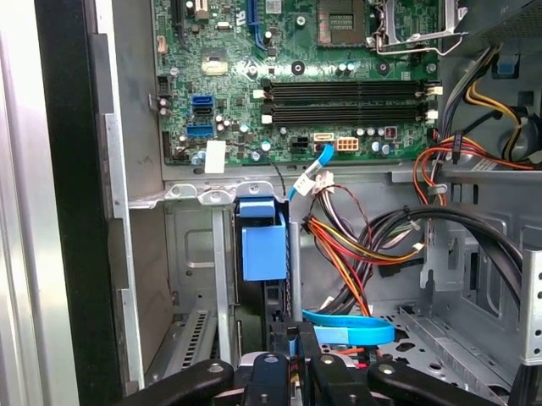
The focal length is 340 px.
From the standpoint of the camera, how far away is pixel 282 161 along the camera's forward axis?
29.6cm

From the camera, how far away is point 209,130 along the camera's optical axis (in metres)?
0.287

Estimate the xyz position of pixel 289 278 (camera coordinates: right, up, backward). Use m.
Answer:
(0.009, -0.037, -0.174)

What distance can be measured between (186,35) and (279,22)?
0.261 feet

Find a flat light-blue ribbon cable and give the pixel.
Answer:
[347,325]

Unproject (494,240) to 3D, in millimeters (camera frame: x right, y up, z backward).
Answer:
(150, -22, -222)

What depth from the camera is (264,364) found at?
108 mm

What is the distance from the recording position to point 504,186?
0.225 metres

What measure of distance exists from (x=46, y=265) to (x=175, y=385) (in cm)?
28.3

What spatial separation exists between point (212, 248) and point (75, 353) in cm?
17.6

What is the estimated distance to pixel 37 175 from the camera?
30.2 centimetres

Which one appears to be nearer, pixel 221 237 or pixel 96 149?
pixel 96 149

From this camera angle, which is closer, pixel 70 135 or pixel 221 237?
pixel 70 135

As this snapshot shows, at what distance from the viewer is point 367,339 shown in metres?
0.168

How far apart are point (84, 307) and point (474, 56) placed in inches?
14.12

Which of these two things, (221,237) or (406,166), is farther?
(406,166)

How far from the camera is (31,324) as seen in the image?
31.7 centimetres

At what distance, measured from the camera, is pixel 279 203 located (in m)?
0.163
